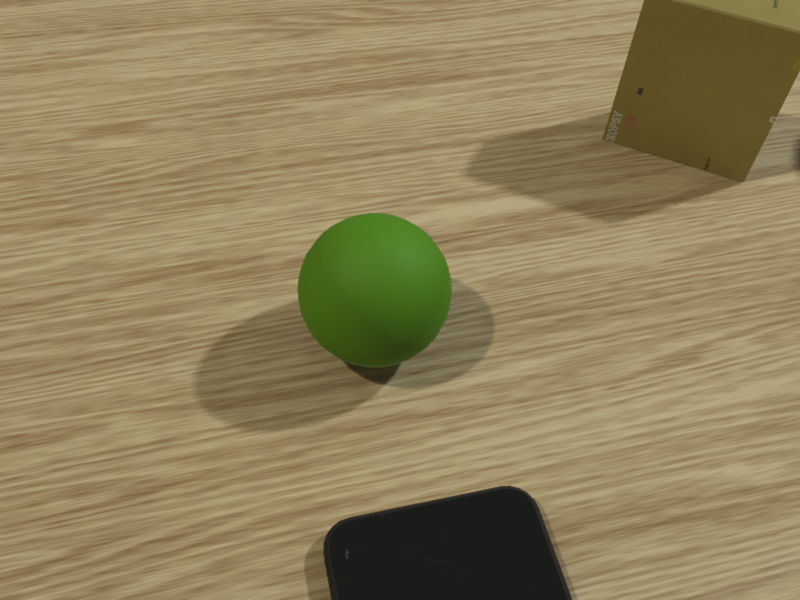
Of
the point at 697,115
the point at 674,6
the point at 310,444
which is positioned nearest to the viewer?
the point at 310,444

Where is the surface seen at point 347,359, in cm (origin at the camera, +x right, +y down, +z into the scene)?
(-1.9, 2.1, 28.4)

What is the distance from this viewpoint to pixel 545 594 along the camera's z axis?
246 mm

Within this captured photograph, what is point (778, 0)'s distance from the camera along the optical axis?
0.34m

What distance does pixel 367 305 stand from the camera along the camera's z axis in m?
0.27

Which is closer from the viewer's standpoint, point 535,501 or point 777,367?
point 535,501

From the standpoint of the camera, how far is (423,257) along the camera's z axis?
27.5 centimetres

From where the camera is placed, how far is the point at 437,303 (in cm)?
27.7

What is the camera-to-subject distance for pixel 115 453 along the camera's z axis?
0.918 feet

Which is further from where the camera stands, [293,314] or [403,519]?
[293,314]

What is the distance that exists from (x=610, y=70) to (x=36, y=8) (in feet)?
1.06

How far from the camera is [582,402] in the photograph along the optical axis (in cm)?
30.1

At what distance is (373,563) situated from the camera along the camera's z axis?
25.0 cm

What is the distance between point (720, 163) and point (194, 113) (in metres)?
0.26

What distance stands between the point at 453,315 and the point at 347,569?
0.12m

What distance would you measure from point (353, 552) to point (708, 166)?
10.01 inches

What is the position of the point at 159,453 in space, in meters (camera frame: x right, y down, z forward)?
(-0.085, 0.054, 0.281)
